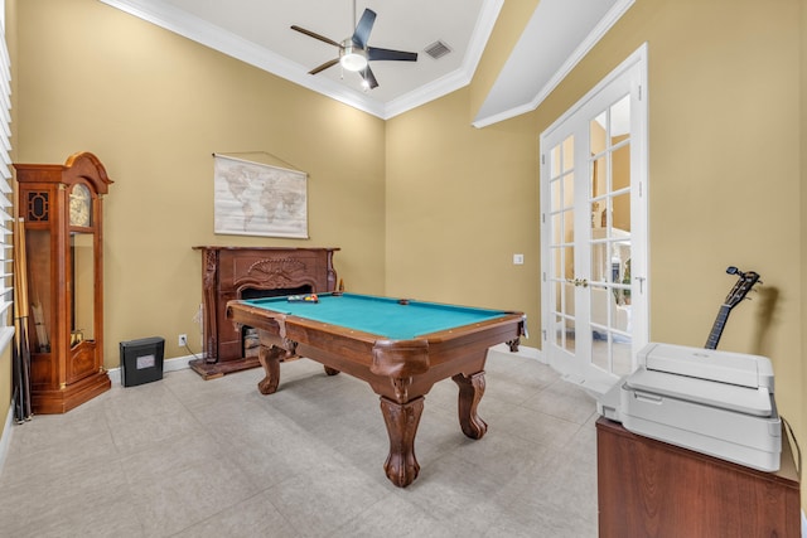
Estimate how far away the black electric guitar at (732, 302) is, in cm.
153.7
